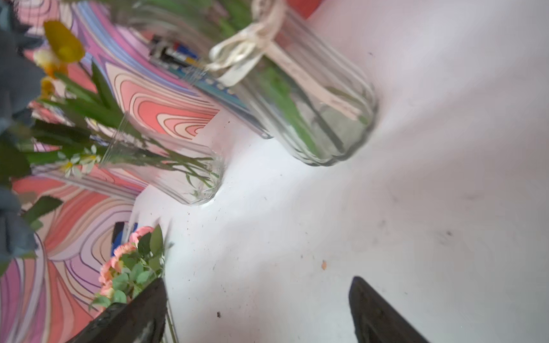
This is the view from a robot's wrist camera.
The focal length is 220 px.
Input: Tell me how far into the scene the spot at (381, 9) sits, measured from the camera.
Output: 272 mm
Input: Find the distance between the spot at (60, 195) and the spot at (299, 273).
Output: 904 mm
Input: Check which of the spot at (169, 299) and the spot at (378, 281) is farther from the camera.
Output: the spot at (169, 299)
